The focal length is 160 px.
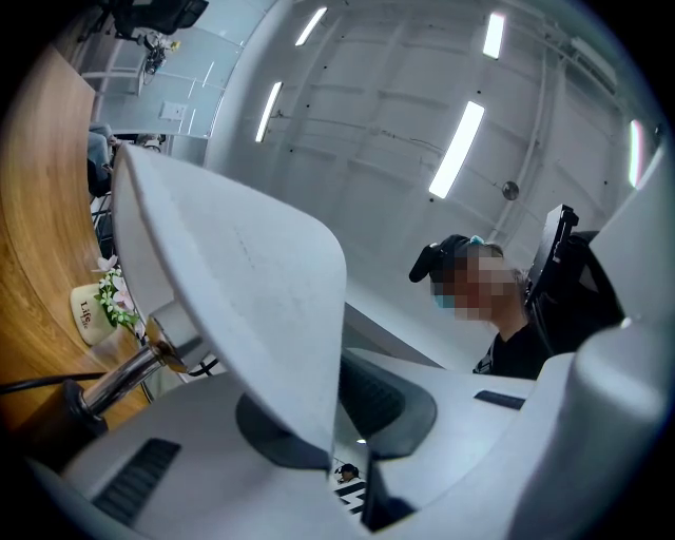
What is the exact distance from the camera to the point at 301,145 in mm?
2574

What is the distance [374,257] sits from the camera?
8.462 ft

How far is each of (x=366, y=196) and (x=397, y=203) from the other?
49.6cm

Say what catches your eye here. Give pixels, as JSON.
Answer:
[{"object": "shade", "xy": [244, 284]}]

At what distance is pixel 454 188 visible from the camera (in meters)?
1.728

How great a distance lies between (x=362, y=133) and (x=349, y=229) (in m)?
1.617

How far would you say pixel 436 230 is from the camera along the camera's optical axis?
2.018 metres

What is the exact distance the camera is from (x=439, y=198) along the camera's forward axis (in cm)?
187.6

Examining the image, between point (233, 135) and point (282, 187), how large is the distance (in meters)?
1.582

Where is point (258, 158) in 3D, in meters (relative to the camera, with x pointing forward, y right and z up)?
(2.765, -1.631, 2.350)

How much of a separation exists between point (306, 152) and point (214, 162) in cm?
194.9

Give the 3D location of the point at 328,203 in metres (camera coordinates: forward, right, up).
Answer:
(2.716, -0.139, 1.197)

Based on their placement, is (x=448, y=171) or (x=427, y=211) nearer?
(x=448, y=171)

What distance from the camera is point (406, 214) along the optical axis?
216.7 centimetres

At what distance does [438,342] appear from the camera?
1507 mm

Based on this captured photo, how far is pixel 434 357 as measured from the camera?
4.189 ft

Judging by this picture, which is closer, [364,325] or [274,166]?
[364,325]

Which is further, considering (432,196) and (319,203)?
(319,203)
